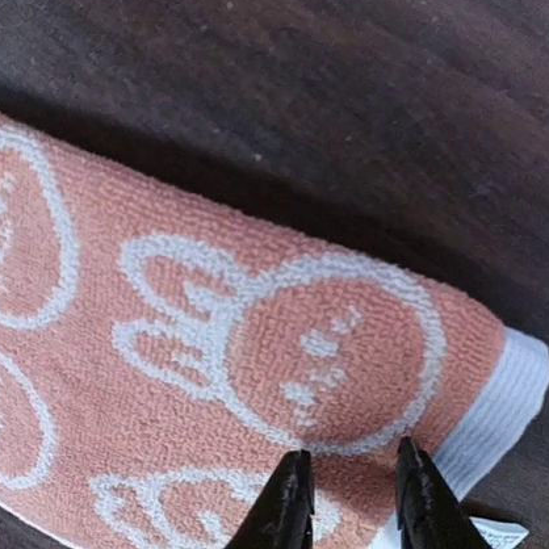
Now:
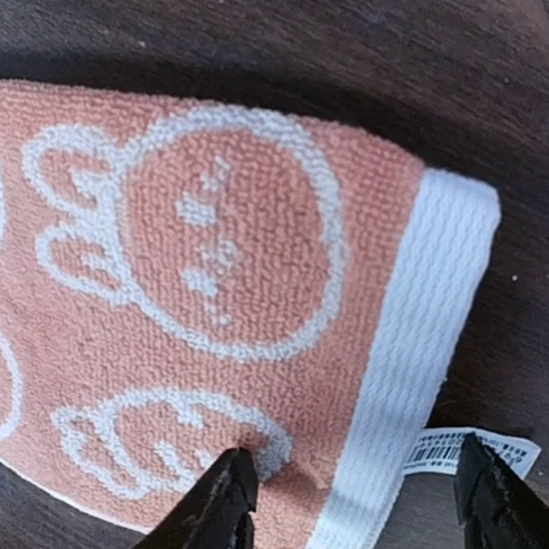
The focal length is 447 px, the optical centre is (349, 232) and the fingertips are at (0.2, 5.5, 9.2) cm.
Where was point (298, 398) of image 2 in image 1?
[358, 483]
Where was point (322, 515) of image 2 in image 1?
out of view
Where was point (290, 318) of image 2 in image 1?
[370, 425]
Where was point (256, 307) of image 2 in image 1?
[343, 416]
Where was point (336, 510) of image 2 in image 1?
out of view
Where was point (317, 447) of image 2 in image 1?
[365, 519]
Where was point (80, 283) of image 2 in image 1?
[162, 373]
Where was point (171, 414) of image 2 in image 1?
[226, 491]
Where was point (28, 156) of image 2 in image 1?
[129, 254]
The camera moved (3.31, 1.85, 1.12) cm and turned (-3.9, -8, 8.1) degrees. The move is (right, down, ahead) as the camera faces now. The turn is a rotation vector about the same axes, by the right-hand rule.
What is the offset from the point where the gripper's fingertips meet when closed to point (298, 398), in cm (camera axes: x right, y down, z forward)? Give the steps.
Match in image 1: (358, 483)
Lens distortion: large, but it mostly cancels out here
Without the rotation = (358, 483) rotated by (3.9, 8, -8.1) degrees = (452, 440)
Parallax in x = 452 - 298 = 154 px
Pixels from centre = 452 - 349 = 103 px
Depth = (focal length * move right - pixels from centre * move ahead) / parallax = (447 * 3.31 - 103 * 1.12) / 154 = (1479.57 - 115.36) / 154 = 1364.21 / 154 = 8.9 cm
Right of the camera ≈ -1.1 cm
Down from the camera ≈ 3.5 cm
From the fingertips = (right, down, depth) - fingertips = (-1.1, 3.5, 8.9) - (0.2, 5.5, 9.2) = (-1.3, -2.0, -0.3) cm
Between the fingers? no
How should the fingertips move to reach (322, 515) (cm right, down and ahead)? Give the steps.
Match in image 1: out of view, so can't triangulate
Depth by eye ≈ 9.4 cm
Right of the camera ≈ -0.7 cm
Down from the camera ≈ 6.9 cm
From the fingertips = (right, down, depth) - fingertips = (-0.7, 6.9, 9.4) - (0.2, 5.5, 9.2) = (-0.9, 1.4, 0.2) cm
Between the fingers? maybe
